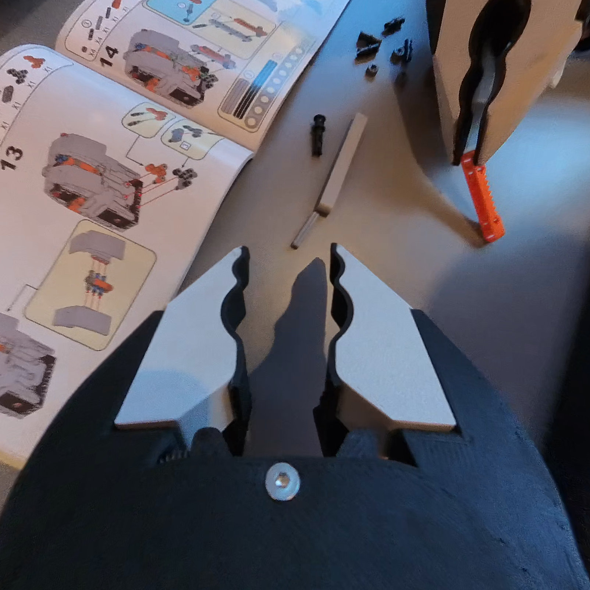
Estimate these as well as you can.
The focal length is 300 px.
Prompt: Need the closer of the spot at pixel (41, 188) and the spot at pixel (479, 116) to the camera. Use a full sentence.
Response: Between the spot at pixel (41, 188) and the spot at pixel (479, 116), the one that comes first in depth is the spot at pixel (41, 188).

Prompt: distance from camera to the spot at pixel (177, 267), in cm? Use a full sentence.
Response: Looking through the camera, the spot at pixel (177, 267) is about 14.5 cm away.

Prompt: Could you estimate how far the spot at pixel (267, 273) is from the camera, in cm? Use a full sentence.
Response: The z-distance from the camera to the spot at pixel (267, 273) is 15.9 cm.

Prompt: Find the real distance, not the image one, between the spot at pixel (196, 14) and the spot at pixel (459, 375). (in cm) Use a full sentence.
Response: The actual distance between the spot at pixel (196, 14) and the spot at pixel (459, 375) is close to 23.4 cm.

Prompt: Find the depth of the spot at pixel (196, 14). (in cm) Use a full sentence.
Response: The z-distance from the camera to the spot at pixel (196, 14) is 16.8 cm.

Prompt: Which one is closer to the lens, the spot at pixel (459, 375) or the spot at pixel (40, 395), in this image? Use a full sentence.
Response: Of the spot at pixel (459, 375) and the spot at pixel (40, 395), the camera is closer to the spot at pixel (459, 375).

